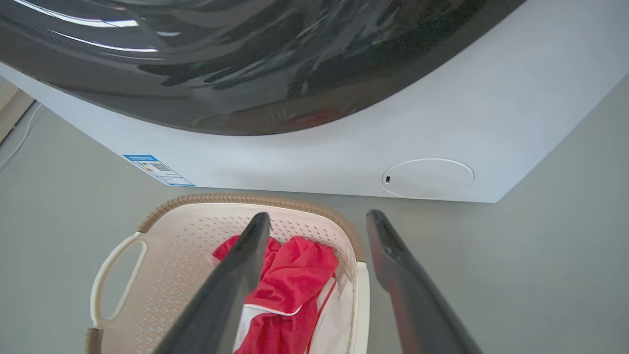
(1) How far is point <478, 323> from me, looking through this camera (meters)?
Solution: It's roughly 0.305 m from the lens.
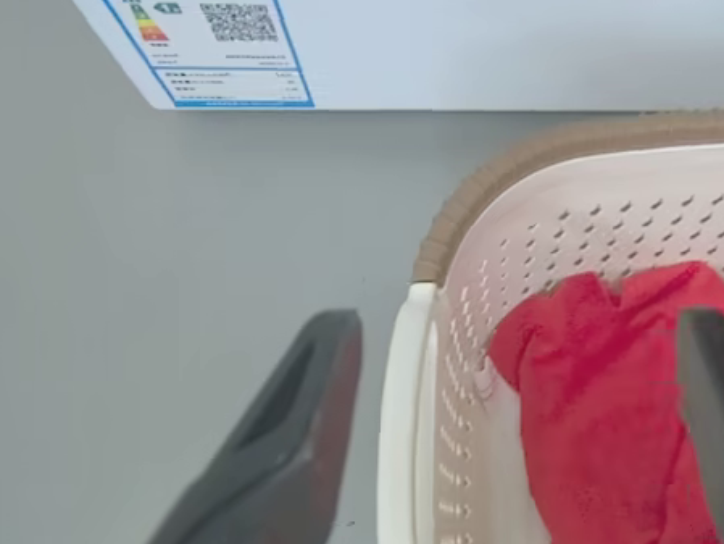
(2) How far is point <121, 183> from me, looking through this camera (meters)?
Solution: It's roughly 0.471 m from the lens.
